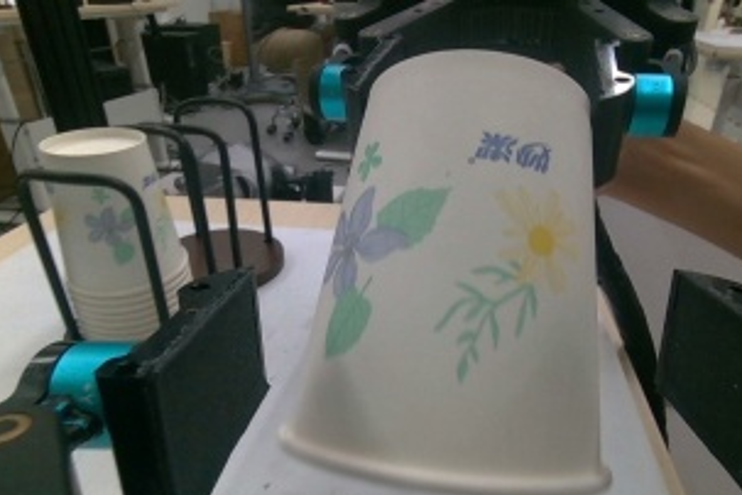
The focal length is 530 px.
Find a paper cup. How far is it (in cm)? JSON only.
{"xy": [446, 405], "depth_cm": 9.8}
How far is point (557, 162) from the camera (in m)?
0.115
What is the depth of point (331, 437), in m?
0.102
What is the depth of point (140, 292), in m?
0.311
